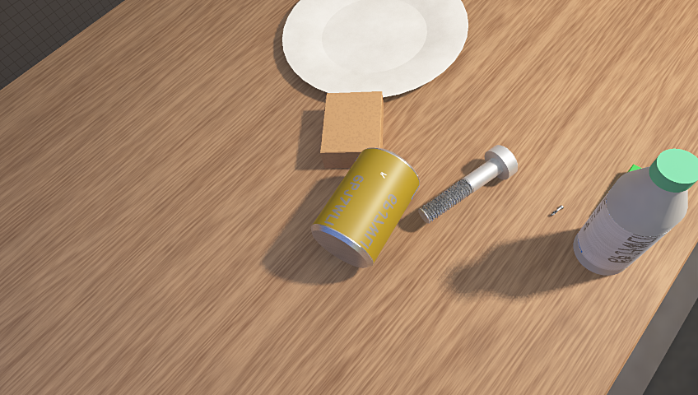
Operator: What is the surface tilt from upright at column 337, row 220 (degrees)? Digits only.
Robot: 82
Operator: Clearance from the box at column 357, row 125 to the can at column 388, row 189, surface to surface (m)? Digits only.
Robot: 0.009
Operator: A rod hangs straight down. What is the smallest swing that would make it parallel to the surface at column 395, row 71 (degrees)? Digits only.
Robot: 74
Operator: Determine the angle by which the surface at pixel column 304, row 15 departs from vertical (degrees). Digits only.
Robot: 80
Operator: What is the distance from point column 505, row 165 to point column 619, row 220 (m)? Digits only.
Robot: 0.139
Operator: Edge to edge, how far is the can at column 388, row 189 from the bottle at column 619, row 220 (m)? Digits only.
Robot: 0.166
